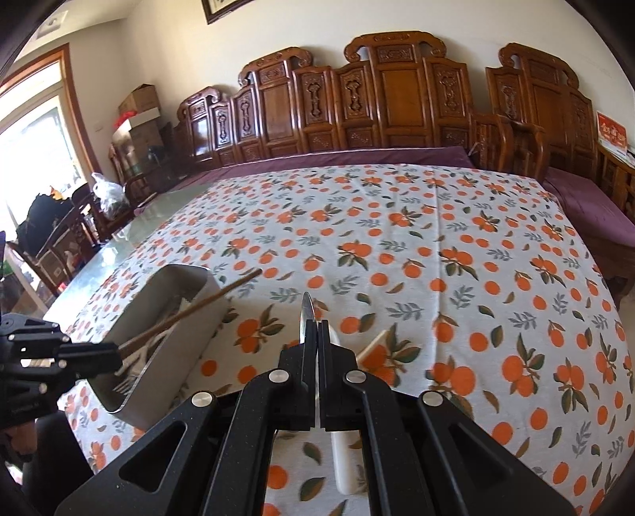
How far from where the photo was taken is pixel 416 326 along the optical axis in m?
0.222

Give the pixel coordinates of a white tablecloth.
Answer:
(397, 246)

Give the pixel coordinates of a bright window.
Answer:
(35, 131)

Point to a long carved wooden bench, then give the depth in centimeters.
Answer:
(397, 99), 94.3 centimeters

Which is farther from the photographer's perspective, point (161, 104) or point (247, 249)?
point (161, 104)

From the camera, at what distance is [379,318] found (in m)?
0.240

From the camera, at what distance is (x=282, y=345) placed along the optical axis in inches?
9.44

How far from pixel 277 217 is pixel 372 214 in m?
0.181

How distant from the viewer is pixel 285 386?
0.248 ft

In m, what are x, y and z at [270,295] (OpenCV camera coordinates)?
(-0.057, 0.034, 0.300)

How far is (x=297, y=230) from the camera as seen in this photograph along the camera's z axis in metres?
0.405

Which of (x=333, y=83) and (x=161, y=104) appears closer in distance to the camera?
(x=333, y=83)

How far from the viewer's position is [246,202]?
56.1 cm

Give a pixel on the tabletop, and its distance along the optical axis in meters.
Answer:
[118, 246], 0.612 meters

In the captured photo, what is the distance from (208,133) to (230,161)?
13.03 inches

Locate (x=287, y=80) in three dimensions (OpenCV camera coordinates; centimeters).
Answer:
(-16.1, -106.8, 109.0)

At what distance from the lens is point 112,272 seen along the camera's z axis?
1.586ft

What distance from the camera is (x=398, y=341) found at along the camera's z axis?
215 millimetres

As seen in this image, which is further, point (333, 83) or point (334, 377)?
point (333, 83)

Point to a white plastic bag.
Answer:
(106,195)

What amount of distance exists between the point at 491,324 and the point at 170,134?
237.1 cm

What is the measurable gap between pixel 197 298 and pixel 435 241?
1.019 ft
